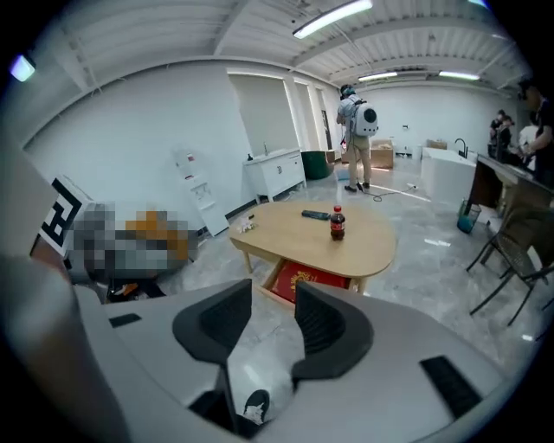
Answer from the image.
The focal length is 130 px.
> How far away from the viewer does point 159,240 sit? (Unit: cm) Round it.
I'd say 113 centimeters.
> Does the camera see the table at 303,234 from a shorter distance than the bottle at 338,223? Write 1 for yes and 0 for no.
0
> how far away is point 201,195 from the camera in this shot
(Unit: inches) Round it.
Point 201,195 sits about 62 inches away.
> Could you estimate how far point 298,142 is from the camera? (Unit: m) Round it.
Somewhere near 3.05 meters.
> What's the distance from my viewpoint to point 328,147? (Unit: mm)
Estimated at 4012 millimeters.
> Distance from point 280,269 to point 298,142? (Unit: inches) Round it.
It comes to 131 inches.
